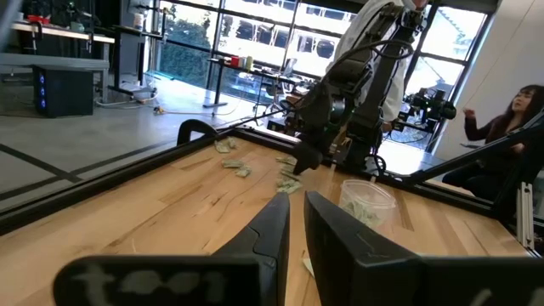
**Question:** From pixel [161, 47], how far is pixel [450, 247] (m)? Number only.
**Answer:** 4.68

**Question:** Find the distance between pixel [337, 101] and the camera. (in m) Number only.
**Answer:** 0.51

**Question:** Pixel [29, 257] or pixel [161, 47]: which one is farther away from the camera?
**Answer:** pixel [161, 47]

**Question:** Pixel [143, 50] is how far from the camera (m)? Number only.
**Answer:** 3.95

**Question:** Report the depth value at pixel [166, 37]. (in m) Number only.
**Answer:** 4.20

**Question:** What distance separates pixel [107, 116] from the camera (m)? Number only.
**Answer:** 3.39

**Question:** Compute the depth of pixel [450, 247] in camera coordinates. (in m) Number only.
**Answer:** 0.49

